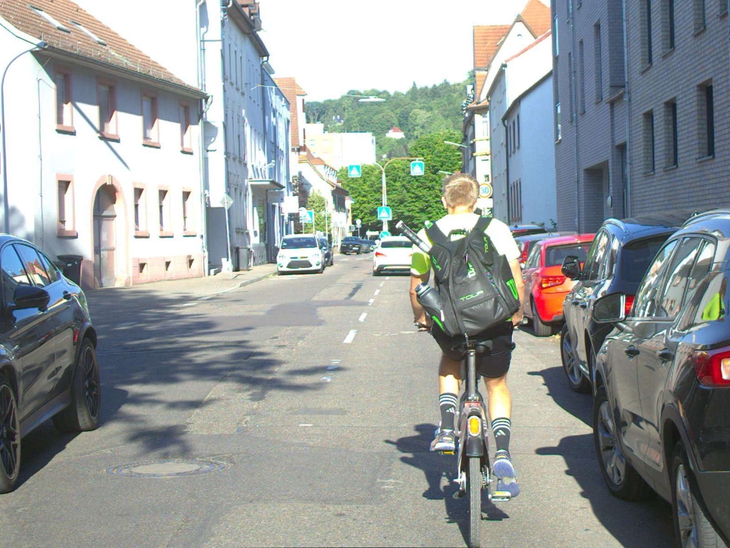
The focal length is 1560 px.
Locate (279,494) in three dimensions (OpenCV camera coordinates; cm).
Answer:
(-51, 130, 927)

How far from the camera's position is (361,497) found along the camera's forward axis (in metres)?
9.20

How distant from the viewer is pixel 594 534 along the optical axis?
8.31 m

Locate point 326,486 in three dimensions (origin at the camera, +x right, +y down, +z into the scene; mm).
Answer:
(-234, 1292, 9589)

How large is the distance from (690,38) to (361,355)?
11895 millimetres

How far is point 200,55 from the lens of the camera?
189 ft

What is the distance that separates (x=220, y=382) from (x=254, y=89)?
5776 cm

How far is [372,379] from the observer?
16.4 meters

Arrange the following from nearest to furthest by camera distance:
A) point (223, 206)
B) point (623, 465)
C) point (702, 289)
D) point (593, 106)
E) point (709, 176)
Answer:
point (702, 289)
point (623, 465)
point (709, 176)
point (593, 106)
point (223, 206)

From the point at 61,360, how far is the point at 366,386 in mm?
5115

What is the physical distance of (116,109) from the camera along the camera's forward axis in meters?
48.3

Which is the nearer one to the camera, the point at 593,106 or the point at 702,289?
the point at 702,289

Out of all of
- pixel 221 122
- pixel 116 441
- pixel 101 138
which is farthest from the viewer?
pixel 221 122

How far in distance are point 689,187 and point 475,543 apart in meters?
21.7

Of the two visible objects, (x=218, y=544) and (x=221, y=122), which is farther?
(x=221, y=122)

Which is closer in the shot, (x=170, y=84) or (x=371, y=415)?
(x=371, y=415)

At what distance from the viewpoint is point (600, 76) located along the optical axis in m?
41.9

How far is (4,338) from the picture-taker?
9774 millimetres

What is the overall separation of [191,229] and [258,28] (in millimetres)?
21406

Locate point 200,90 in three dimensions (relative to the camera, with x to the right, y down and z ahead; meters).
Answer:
(-5.82, -6.45, 55.24)

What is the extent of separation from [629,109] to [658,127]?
15.2 ft

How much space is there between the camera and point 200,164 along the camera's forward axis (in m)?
56.0

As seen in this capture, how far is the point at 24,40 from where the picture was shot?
42.3m
